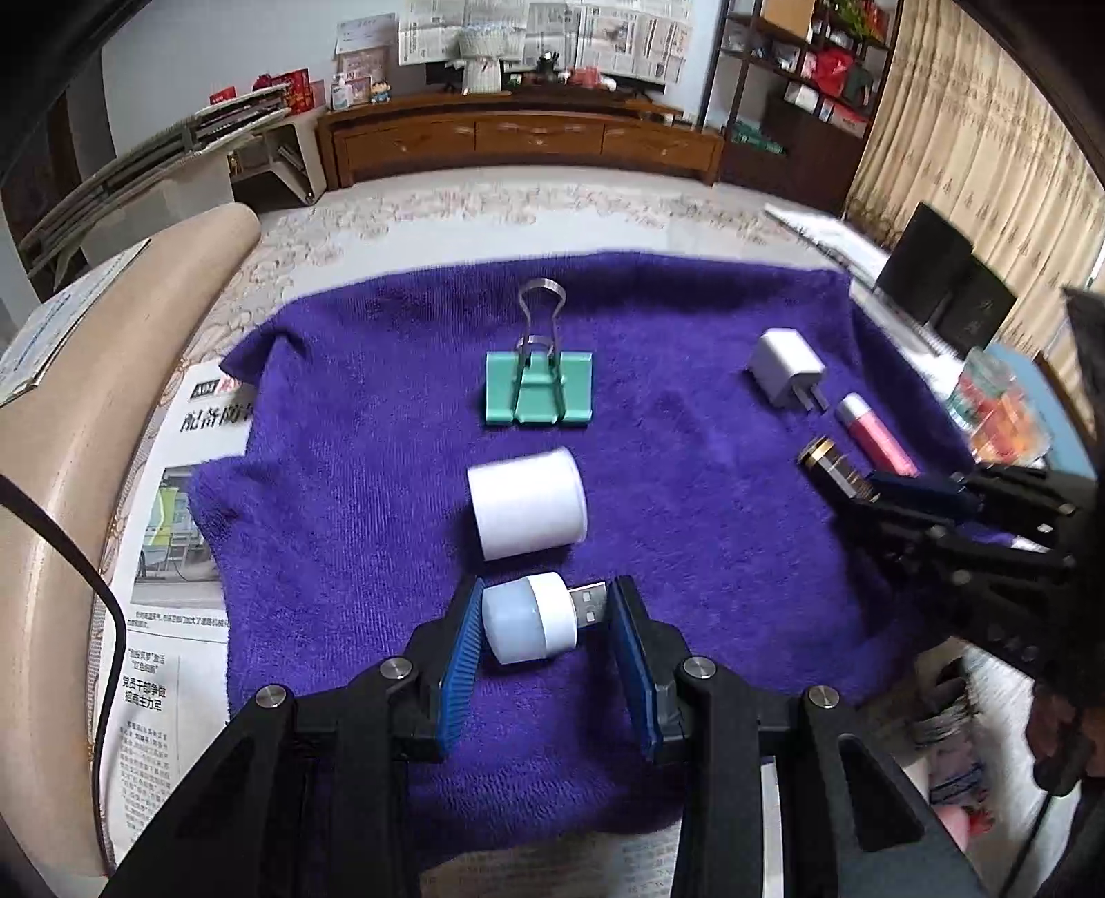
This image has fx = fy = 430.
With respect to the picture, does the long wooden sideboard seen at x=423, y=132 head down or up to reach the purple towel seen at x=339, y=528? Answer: Down
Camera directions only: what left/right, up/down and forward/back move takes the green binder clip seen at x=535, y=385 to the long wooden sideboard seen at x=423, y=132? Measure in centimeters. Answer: 50.4 centimetres to the left, 141.4 centimetres up, 111.2 centimetres forward
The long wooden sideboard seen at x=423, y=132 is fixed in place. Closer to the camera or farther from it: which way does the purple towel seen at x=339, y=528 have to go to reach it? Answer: Farther
